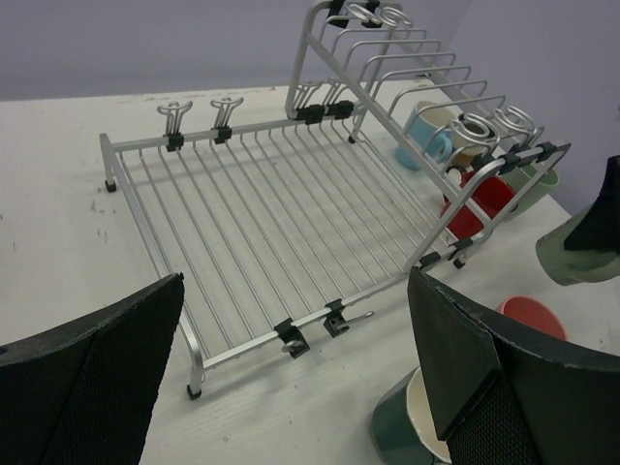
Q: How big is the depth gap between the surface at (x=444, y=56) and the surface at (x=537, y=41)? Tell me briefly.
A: Something like 7.4 inches.
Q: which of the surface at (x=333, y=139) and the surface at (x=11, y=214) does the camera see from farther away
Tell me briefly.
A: The surface at (x=333, y=139) sits farther back.
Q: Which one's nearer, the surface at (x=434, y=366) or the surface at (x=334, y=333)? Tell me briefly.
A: The surface at (x=434, y=366) is closer to the camera.
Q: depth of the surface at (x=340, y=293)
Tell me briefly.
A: It's 19.4 inches away.
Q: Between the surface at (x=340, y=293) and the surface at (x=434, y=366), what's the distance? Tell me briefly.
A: My estimate is 14.7 inches.
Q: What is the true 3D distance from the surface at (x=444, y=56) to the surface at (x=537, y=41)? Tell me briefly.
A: I get 9.3 inches.
